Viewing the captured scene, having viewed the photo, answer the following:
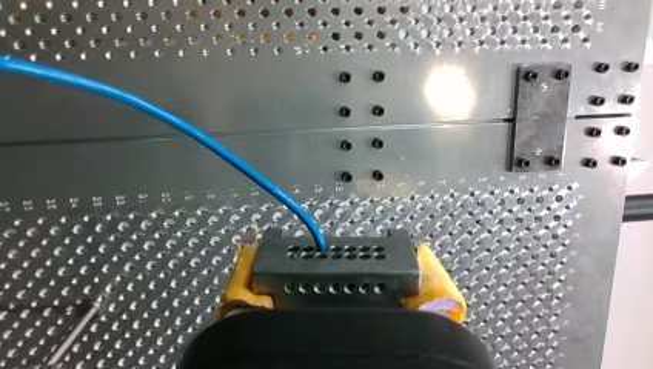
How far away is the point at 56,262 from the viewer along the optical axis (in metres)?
0.430

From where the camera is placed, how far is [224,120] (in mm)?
413

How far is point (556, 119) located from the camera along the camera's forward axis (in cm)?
43.8

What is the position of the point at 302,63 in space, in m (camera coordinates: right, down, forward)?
(-0.023, -0.117, 0.407)

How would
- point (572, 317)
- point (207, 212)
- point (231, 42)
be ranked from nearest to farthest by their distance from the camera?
point (231, 42)
point (207, 212)
point (572, 317)

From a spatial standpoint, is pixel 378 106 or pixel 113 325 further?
pixel 113 325

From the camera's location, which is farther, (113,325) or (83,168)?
(113,325)

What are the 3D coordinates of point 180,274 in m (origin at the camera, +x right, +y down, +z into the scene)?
(-0.141, 0.074, 0.445)

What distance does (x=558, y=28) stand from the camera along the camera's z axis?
42.2 centimetres

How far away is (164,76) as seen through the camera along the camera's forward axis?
39.8 cm

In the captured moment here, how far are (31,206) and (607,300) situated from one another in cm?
58.2

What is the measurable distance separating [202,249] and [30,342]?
189 mm

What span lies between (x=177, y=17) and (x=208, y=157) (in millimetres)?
119

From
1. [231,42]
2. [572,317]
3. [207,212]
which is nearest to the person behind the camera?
[231,42]

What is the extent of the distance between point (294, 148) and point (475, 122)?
172 millimetres

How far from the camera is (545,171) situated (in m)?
0.455

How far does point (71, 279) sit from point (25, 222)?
6.5 cm

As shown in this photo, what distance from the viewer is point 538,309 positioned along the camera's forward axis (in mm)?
497

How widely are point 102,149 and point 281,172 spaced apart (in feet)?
0.514

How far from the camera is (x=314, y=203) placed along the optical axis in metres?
0.441

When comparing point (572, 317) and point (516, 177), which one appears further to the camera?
point (572, 317)

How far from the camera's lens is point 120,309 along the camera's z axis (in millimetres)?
448

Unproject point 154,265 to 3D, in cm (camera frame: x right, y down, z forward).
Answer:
(-16.5, 6.5, 44.2)
